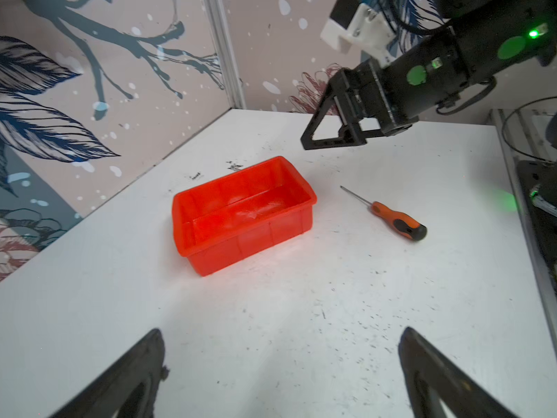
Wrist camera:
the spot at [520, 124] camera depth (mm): 468
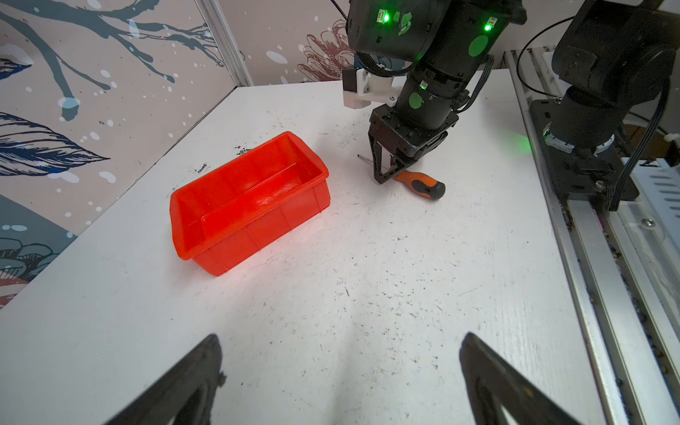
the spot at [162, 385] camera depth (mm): 69
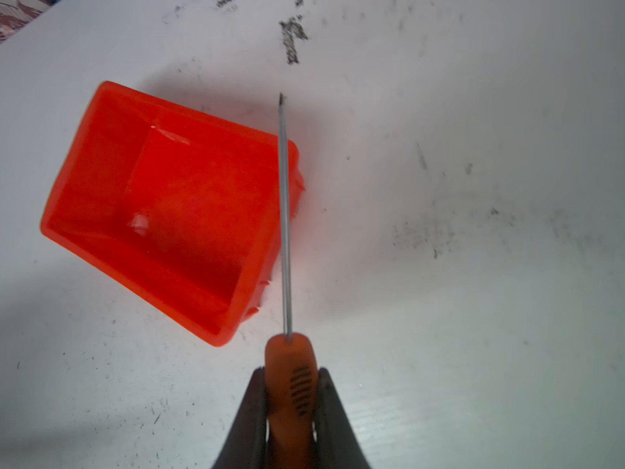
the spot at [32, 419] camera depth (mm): 244
